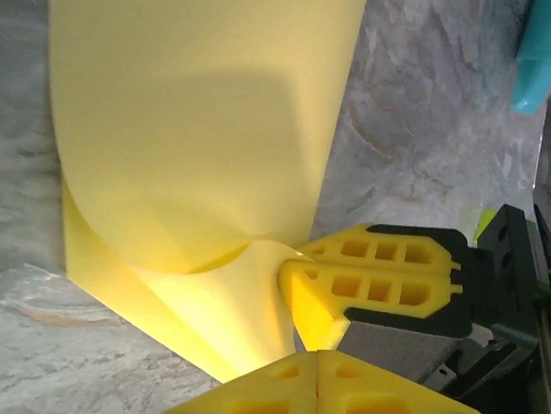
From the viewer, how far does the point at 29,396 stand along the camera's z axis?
0.11 meters

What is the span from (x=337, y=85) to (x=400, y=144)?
0.07 m

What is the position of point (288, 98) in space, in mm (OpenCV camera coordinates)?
(5, -38, 149)

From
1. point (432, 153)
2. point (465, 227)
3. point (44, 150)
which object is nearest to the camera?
point (44, 150)

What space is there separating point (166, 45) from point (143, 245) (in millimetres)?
54

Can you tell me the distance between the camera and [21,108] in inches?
3.67

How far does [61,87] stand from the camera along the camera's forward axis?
0.319 ft

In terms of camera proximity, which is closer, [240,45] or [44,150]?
[44,150]

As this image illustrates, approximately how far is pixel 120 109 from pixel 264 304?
0.09 m

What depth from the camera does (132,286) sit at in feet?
0.41

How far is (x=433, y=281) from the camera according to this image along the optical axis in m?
0.14

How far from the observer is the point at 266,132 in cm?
14.5

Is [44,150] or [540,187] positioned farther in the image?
[540,187]

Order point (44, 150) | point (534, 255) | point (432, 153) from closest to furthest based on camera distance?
point (44, 150) < point (534, 255) < point (432, 153)

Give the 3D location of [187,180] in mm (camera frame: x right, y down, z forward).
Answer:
(-26, -8, 128)

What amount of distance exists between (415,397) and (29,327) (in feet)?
0.30

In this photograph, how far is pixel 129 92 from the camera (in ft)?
0.36

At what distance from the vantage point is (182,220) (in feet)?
0.43

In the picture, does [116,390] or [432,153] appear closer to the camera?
[116,390]

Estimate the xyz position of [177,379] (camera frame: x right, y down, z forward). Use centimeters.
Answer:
(-3.4, 6.0, 14.7)

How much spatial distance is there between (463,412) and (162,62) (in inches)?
4.07

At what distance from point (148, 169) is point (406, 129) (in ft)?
0.47

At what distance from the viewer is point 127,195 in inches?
4.54
